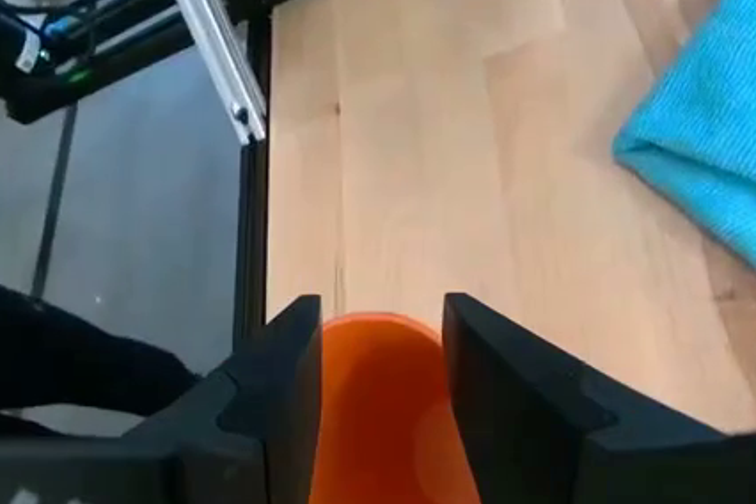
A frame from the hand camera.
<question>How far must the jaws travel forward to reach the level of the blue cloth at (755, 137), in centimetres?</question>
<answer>11.8 centimetres</answer>
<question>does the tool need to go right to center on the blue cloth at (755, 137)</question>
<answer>yes</answer>
